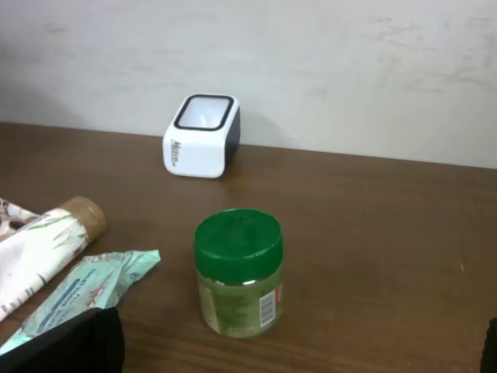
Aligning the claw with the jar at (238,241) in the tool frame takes 0.045 m left and 0.075 m down.
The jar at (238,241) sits 0.184 m from the gripper's fingertips.
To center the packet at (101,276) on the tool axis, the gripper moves 0.160 m left and 0.116 m down.
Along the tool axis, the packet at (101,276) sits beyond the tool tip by 0.174 m.
